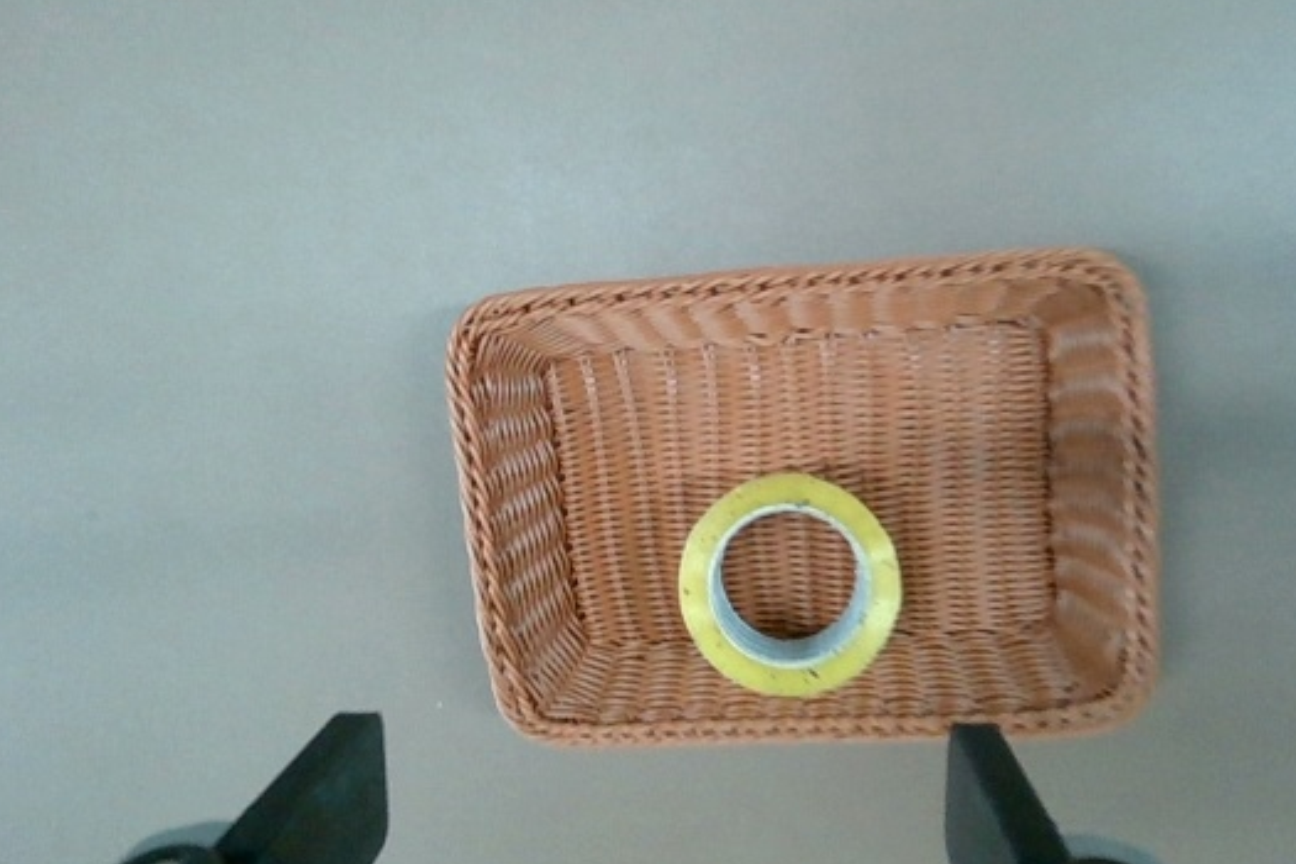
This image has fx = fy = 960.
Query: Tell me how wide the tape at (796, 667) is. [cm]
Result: 11.3 centimetres
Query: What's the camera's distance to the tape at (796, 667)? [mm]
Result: 488 millimetres
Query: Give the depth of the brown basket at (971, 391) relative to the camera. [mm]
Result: 522 millimetres
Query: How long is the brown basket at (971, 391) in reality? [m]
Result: 0.347 metres
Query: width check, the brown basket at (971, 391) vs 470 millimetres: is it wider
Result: no
